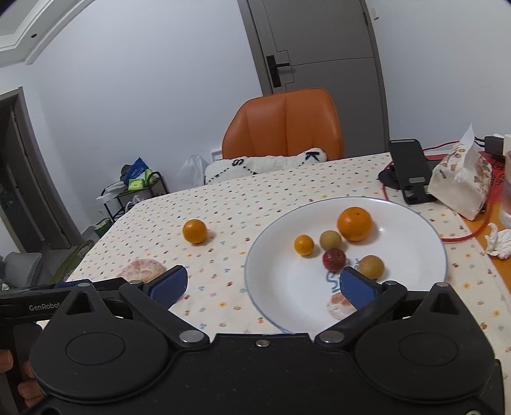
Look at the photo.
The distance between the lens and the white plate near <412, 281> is 19.1 centimetres.
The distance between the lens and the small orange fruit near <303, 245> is 26.7 centimetres.
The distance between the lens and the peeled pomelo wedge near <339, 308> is 18.6 centimetres.
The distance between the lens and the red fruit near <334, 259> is 23.4 centimetres.
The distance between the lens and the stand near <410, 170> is 32.6 centimetres.
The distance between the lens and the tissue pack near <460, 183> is 23.9 centimetres.
